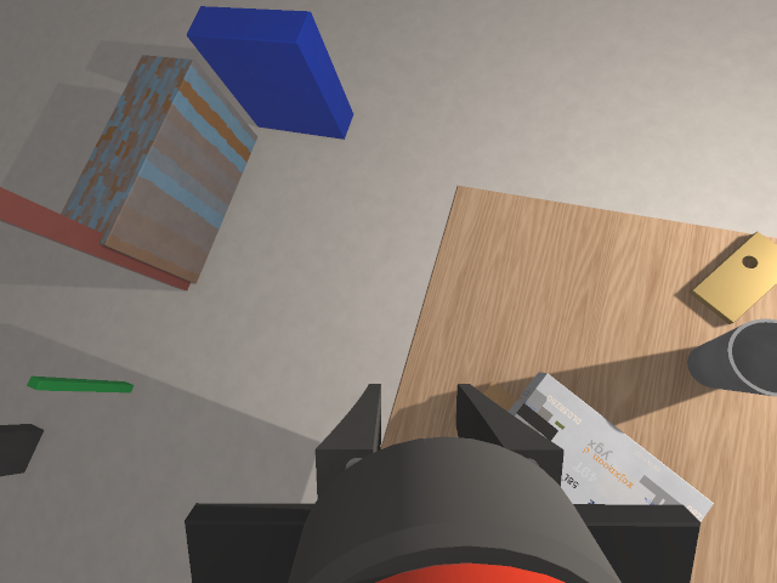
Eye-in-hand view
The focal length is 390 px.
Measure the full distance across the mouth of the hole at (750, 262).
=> 1.5 centimeters.
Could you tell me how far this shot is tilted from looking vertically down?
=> 20°.
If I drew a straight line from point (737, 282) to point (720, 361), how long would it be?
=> 13.2 centimeters.
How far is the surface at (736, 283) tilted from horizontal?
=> 0°.
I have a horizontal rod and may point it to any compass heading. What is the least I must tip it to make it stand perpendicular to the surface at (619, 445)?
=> 80°.
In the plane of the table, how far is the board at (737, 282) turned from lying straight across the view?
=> 40°.
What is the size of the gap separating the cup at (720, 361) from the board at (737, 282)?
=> 2.7 centimeters.
